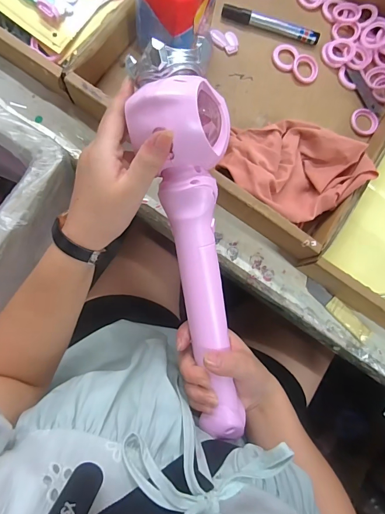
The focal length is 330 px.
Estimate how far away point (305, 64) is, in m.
0.452
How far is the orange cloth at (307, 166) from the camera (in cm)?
40.6
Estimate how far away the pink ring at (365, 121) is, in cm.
45.8
